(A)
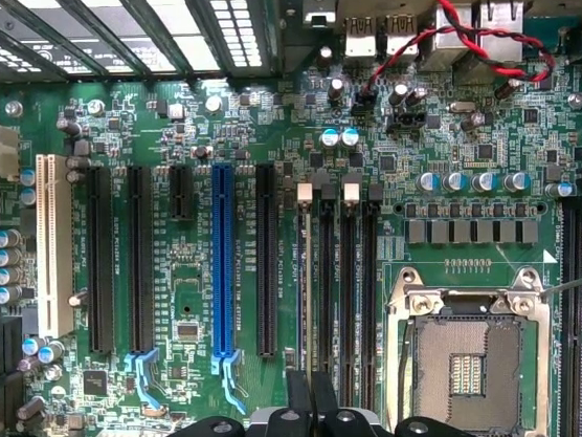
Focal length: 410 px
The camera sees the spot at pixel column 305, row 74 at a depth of 19.8 cm.
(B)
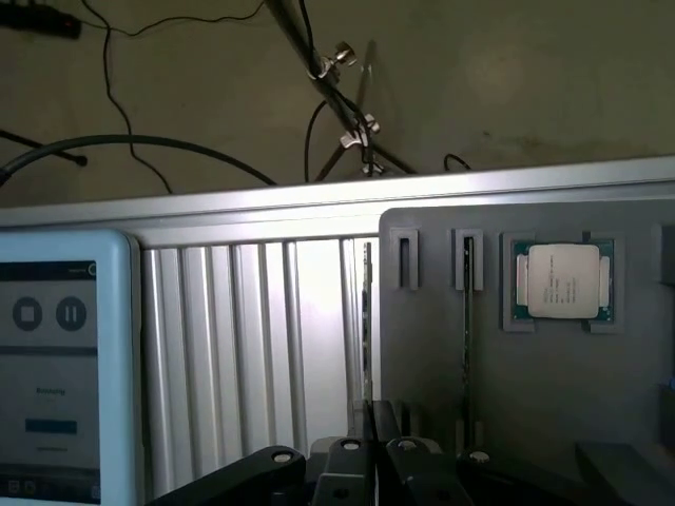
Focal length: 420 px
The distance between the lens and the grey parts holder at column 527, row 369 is 25.4 cm.
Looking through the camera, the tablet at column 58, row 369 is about 28.5 cm away.
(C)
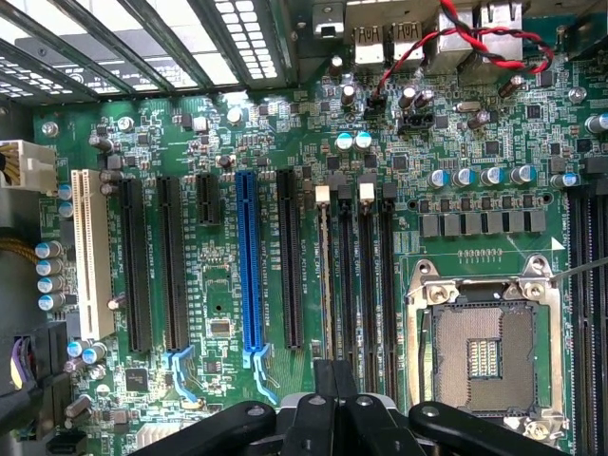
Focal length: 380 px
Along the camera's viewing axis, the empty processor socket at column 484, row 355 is 18.6 cm out.
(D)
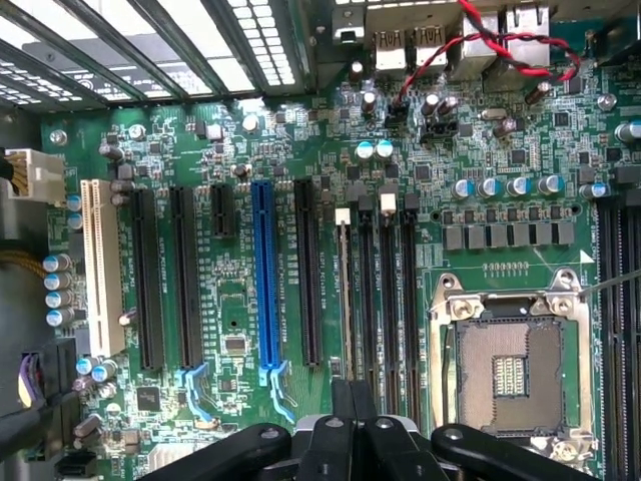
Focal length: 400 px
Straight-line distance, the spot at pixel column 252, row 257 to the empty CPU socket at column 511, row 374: 13.8 cm.
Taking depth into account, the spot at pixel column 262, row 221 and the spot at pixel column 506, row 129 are 11.8 cm apart.
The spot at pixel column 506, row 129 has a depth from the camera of 17.6 cm.
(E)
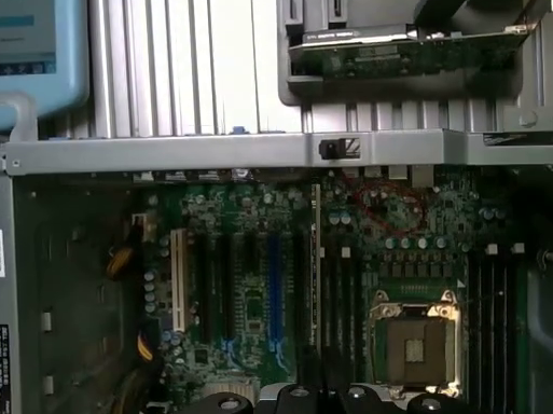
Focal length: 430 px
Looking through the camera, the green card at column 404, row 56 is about 29.9 cm away.
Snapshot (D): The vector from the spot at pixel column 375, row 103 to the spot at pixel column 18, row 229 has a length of 18.3 cm.
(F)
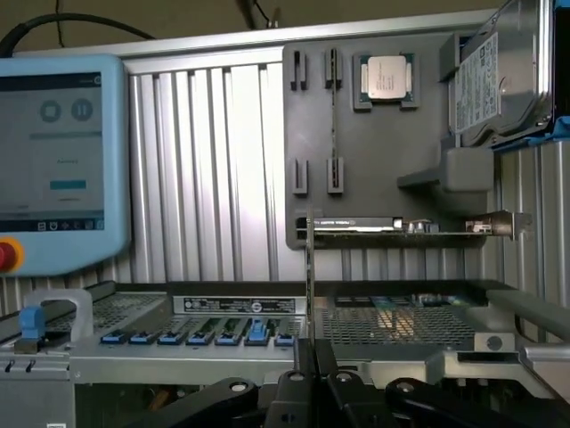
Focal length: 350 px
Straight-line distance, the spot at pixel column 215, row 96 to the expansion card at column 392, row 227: 23.7 cm.
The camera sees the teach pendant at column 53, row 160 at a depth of 36.7 cm.
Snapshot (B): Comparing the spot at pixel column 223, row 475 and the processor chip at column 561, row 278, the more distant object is the processor chip at column 561, row 278.
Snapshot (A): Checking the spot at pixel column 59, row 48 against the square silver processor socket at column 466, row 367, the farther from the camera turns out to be the square silver processor socket at column 466, row 367.
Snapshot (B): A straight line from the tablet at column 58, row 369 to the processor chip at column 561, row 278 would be 33.2 cm long.
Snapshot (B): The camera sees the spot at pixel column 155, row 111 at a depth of 121.8 cm.
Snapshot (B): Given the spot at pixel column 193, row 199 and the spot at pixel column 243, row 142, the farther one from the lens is the spot at pixel column 243, row 142.
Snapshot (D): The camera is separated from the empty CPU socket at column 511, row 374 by 18.9 cm.
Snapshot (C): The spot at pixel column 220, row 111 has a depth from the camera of 19.2 cm.
